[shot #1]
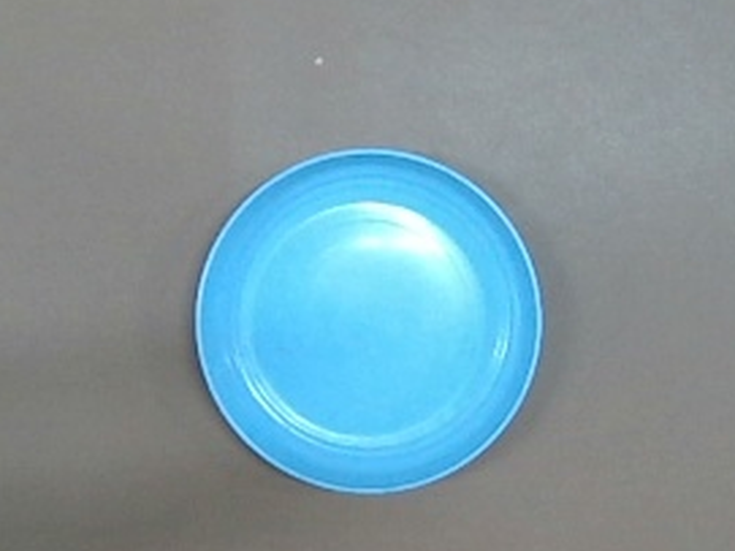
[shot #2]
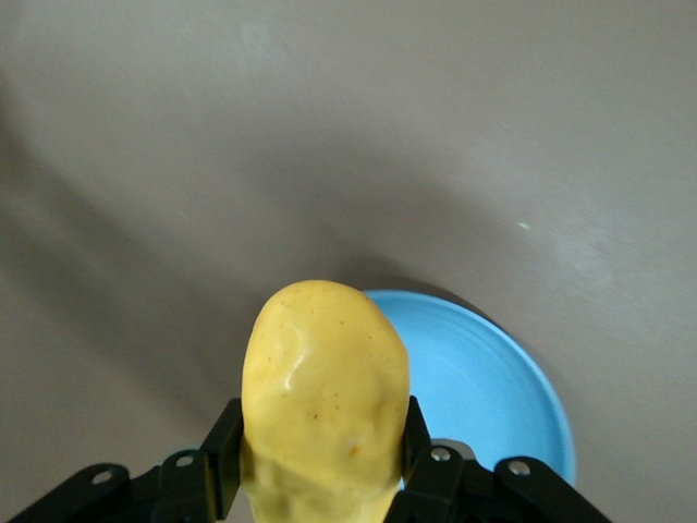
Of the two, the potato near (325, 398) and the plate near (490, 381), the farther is the plate.
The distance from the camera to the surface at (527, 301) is 244 millimeters.
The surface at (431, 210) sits 254 millimeters from the camera.
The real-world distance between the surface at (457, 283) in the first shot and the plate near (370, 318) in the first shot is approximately 54 millimeters.
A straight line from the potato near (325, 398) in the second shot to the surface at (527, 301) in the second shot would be 167 millimeters long.
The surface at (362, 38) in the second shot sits 255 millimeters from the camera.
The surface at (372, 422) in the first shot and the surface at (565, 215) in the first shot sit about 164 millimeters from each other.
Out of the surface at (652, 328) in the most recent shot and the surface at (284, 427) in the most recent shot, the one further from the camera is the surface at (652, 328) in the most recent shot.
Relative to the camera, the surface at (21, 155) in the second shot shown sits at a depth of 340 millimeters.
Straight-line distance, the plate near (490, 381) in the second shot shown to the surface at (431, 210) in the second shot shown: 106 millimeters.
